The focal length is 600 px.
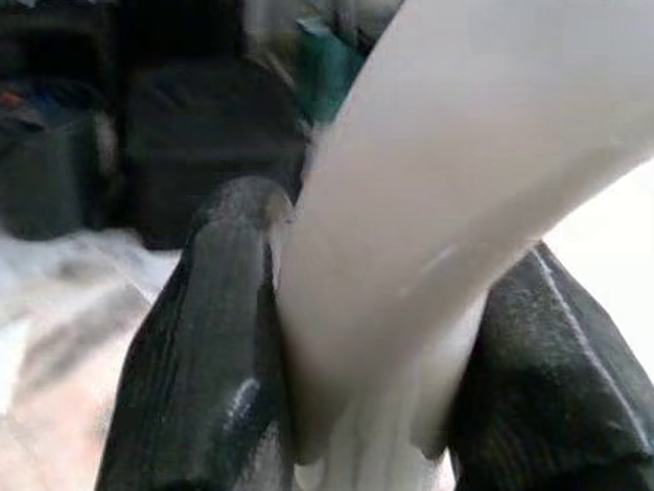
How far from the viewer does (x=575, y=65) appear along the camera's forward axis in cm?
7.2

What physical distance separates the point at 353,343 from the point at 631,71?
0.044 m

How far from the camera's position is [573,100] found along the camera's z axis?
7.2cm

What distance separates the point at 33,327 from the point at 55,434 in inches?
9.24

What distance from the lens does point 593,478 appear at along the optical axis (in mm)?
75

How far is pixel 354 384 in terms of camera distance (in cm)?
6.4

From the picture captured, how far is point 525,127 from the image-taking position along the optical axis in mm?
74

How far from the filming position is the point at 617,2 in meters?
0.071

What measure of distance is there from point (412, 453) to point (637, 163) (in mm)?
43

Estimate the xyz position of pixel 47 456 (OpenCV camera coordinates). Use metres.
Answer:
(-0.414, 0.312, 0.863)

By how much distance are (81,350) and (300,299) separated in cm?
105.1

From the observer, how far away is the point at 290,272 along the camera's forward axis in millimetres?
67

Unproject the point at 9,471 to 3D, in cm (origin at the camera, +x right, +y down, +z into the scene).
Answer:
(-46.1, 32.7, 84.2)

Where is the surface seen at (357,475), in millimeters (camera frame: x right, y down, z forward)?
(4, 28, 73)

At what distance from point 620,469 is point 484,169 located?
0.038 meters

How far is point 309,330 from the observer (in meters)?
0.065

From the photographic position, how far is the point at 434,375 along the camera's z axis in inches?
2.55
